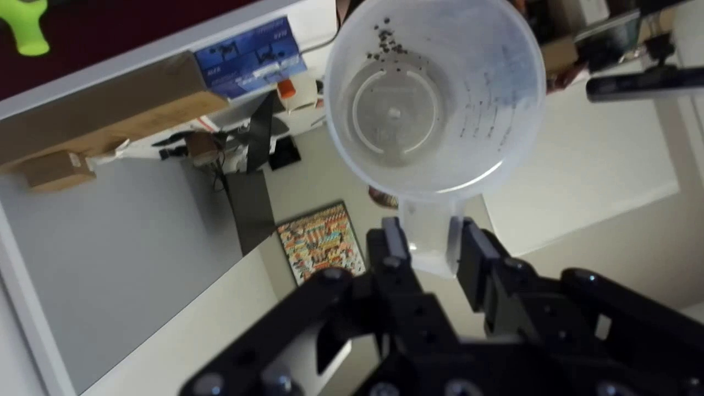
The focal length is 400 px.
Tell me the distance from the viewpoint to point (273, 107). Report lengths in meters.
Around 1.179 meters.

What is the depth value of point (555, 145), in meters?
Around 2.679 meters.

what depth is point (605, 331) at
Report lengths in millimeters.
Around 109 millimeters.

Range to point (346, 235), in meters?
Around 2.613 meters.

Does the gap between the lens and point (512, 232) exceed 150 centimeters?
Yes.

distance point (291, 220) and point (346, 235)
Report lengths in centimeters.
Around 36.5 centimeters.

